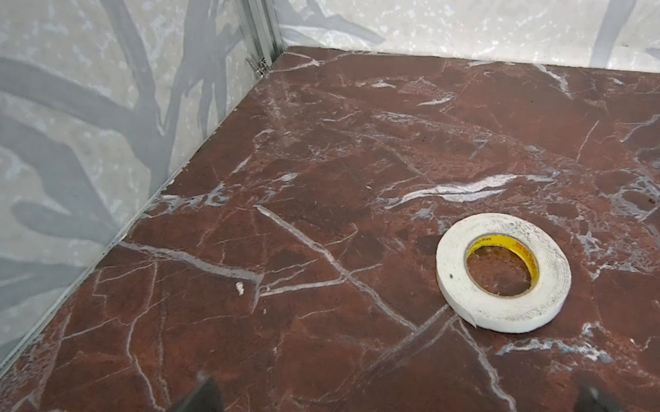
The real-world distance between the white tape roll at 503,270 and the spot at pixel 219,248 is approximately 7 inches.
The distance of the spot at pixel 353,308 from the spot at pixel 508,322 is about 3 inches.
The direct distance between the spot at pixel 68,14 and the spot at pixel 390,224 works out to 11 inches.
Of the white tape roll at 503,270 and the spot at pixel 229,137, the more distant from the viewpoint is the spot at pixel 229,137.
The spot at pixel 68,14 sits 12 inches from the camera.
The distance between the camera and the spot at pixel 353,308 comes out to 8 inches.
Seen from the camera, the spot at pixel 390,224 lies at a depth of 9 inches.
